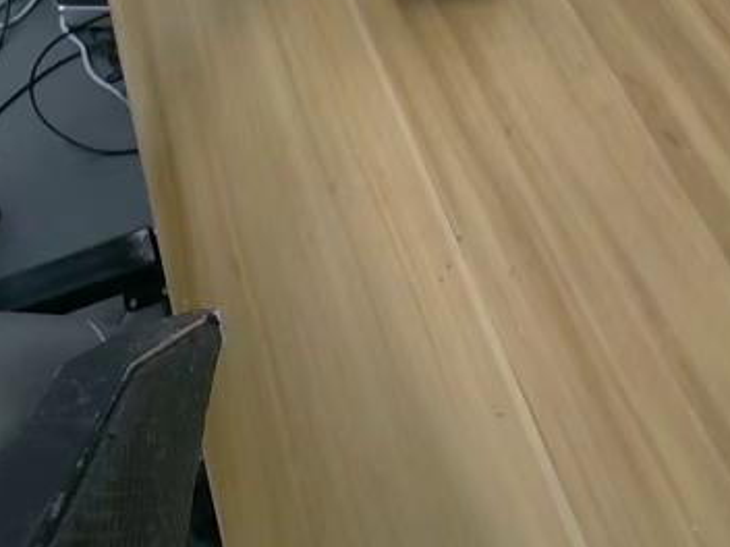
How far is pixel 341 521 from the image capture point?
24.4 centimetres

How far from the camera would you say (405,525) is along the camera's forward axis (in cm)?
24.0

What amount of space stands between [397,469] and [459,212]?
92 millimetres

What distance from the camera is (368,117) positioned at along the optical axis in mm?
311

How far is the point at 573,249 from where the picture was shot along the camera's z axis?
0.270 metres

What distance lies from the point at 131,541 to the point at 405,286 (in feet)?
0.675

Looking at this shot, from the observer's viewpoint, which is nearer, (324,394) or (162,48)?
(324,394)

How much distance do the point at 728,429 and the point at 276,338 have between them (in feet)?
0.478

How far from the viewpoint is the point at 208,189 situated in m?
0.308

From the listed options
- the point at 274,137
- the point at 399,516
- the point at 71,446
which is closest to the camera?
the point at 71,446

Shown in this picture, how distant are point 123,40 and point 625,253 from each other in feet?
0.757

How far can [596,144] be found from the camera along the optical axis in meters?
0.287

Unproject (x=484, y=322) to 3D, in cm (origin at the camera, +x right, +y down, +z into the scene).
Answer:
(3.9, 1.6, 26.6)

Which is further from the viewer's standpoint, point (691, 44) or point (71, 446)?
point (691, 44)

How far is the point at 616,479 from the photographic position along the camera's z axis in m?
0.235

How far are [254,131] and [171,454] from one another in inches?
9.62

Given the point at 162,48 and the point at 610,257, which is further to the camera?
the point at 162,48

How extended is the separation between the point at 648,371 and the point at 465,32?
15.5 centimetres

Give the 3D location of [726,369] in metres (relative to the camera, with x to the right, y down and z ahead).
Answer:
(0.112, 0.030, 0.244)

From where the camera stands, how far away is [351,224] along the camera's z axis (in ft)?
0.954

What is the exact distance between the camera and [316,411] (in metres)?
0.261

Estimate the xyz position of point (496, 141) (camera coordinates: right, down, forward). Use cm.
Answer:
(4.9, -4.9, 29.6)

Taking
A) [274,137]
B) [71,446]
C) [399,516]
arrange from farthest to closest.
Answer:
[274,137], [399,516], [71,446]
